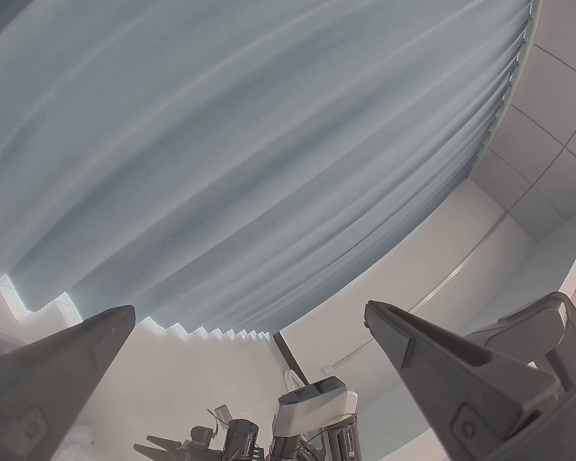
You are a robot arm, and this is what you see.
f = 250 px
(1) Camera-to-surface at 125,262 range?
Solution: 59.9 centimeters
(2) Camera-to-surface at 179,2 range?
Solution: 24.1 centimeters
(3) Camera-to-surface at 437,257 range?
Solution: 252.8 centimeters
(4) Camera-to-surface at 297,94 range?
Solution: 43.7 centimeters
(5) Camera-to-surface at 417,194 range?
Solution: 161.3 centimeters
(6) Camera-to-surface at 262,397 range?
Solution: 151.9 centimeters
